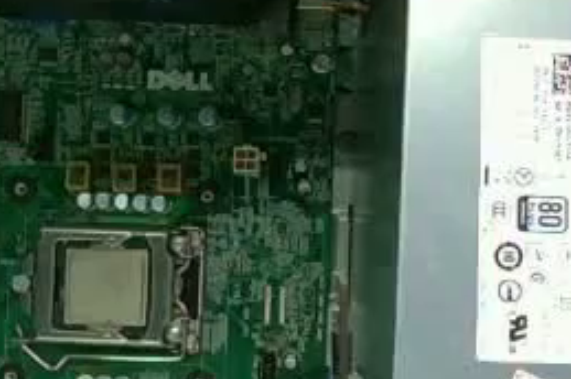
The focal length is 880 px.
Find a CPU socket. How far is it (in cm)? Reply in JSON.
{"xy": [113, 289], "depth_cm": 34.3}
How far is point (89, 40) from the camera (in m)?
0.353
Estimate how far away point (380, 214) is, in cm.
25.5
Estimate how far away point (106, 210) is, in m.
0.347
